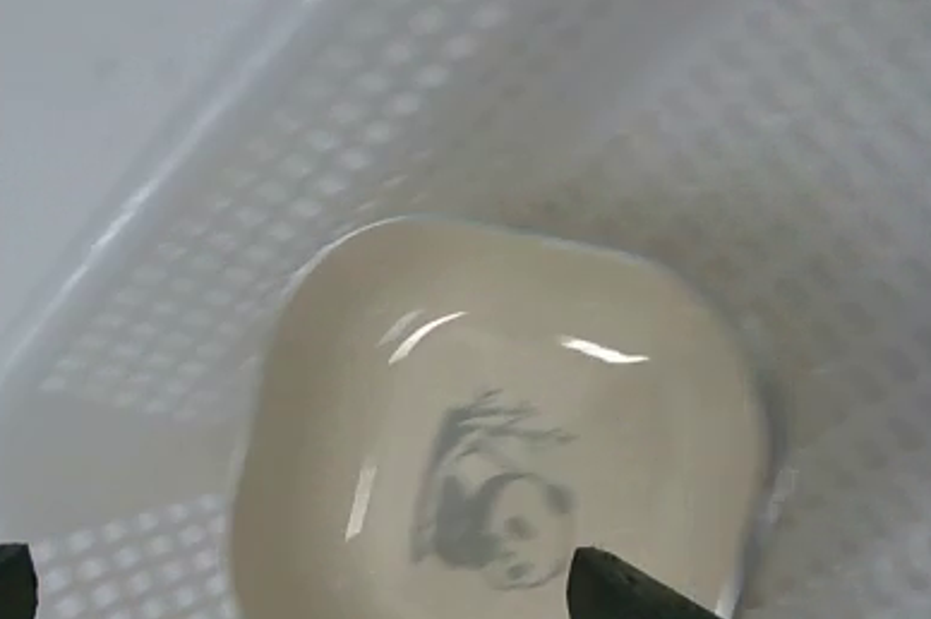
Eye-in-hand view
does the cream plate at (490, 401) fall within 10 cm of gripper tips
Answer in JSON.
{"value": false}

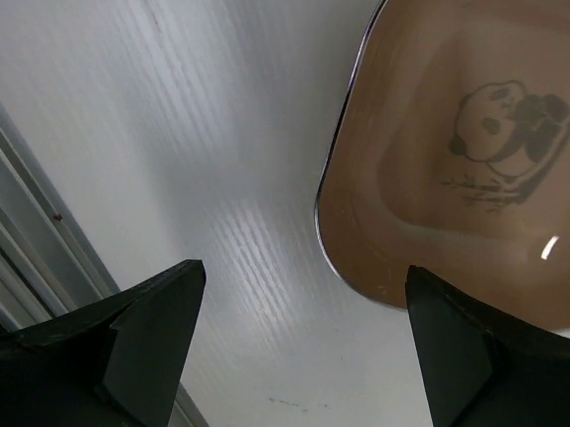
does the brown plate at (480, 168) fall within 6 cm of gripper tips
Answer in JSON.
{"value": false}

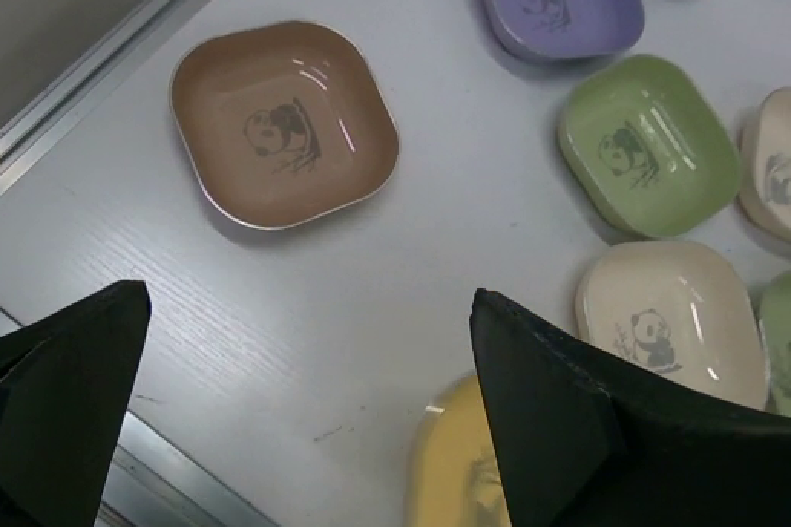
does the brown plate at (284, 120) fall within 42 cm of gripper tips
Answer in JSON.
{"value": true}

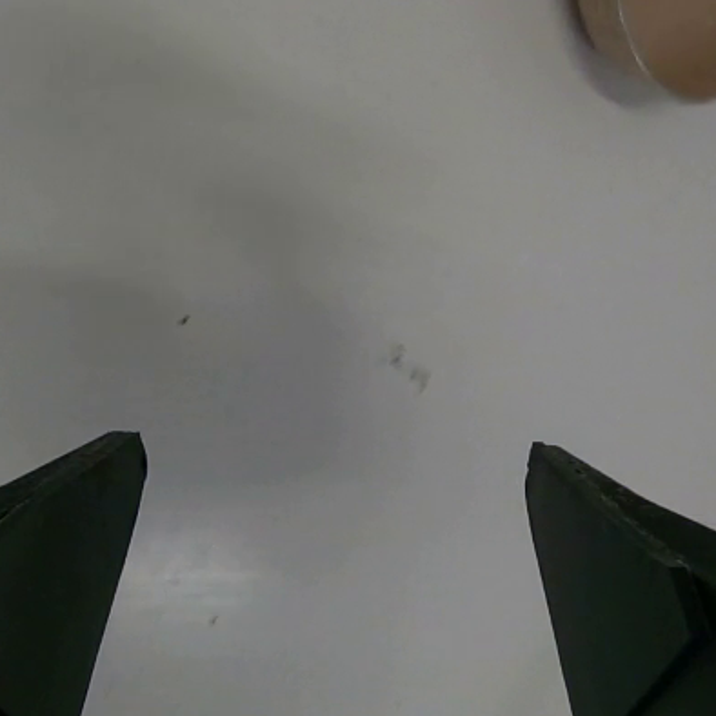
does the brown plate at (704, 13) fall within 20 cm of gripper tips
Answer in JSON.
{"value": false}

